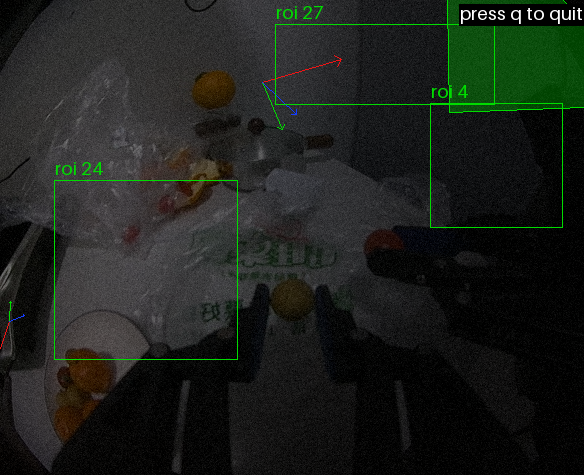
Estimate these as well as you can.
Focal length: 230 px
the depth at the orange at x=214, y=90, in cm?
36.6 cm.

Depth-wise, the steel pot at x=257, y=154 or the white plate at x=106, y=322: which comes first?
The white plate.

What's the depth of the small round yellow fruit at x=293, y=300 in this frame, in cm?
11.7 cm.

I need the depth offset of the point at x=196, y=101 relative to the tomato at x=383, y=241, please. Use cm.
24.9 cm.

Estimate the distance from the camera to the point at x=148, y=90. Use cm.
36.9 cm.

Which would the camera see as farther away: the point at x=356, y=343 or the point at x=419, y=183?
The point at x=419, y=183.

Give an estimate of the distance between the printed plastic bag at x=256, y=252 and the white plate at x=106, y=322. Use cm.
19.0 cm.

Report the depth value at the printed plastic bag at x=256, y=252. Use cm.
25.9 cm.

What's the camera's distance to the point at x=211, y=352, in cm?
6.5 cm.

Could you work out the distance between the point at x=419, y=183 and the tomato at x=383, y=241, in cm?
14.1 cm.

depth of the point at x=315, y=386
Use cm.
15.0 cm.

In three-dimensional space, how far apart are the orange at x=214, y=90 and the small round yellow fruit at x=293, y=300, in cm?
44.4 cm.

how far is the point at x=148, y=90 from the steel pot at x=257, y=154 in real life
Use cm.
36.2 cm.

